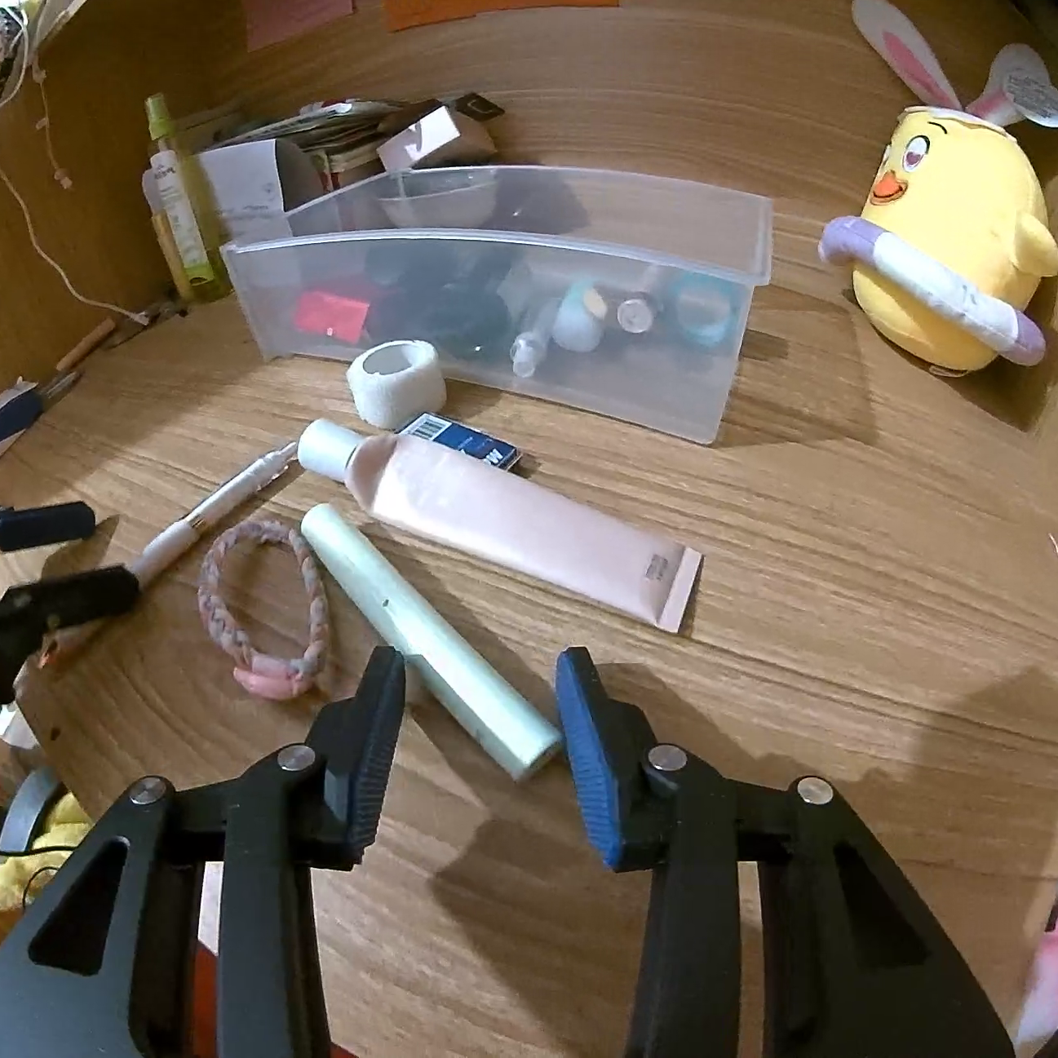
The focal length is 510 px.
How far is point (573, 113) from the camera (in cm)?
29.1
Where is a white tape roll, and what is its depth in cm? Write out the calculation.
Position in the image: (396, 382)
Endpoints: (353, 400), (442, 369)
Size in the image = √((442 - 353)² + (400 - 369)²) = 94 px
Physical size ≈ 3.8 cm
Depth = focal length · physical size / size in the image = 510 · 3.8 / 94 = 20.6 cm
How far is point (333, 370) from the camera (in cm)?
24.9
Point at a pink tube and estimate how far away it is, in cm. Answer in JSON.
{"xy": [511, 520], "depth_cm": 15.3}
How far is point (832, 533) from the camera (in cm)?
14.4
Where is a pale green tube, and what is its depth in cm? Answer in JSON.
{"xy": [429, 643], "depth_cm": 12.6}
